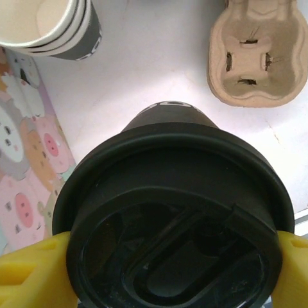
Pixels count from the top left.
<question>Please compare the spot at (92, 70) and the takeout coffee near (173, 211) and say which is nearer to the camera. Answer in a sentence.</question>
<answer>In the comparison between the spot at (92, 70) and the takeout coffee near (173, 211), the closer to the camera is the takeout coffee near (173, 211).</answer>
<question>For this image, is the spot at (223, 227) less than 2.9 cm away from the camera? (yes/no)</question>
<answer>no</answer>
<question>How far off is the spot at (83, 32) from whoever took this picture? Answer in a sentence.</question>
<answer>The spot at (83, 32) appears at a camera distance of 22.3 cm.</answer>
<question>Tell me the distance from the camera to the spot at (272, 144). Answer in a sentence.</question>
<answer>From where the picture was taken, the spot at (272, 144) is about 33.6 cm away.</answer>
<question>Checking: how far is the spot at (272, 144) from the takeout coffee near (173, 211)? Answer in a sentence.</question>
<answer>Between the spot at (272, 144) and the takeout coffee near (173, 211), the distance is 30.9 cm.</answer>
